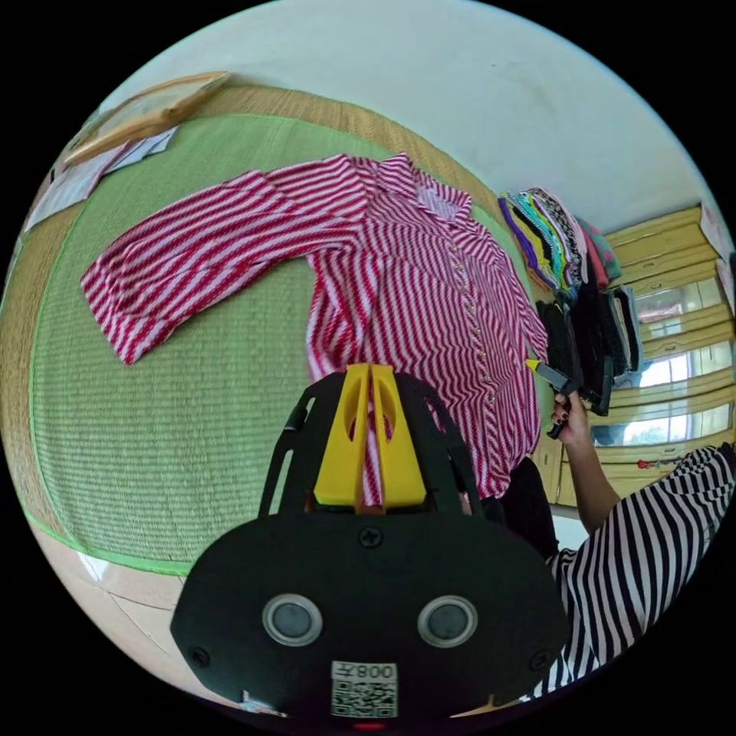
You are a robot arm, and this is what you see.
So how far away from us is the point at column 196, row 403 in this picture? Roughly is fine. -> around 160 mm
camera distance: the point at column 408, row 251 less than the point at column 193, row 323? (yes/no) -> no
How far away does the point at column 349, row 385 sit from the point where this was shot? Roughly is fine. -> around 105 mm
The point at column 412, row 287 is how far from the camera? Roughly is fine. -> around 301 mm
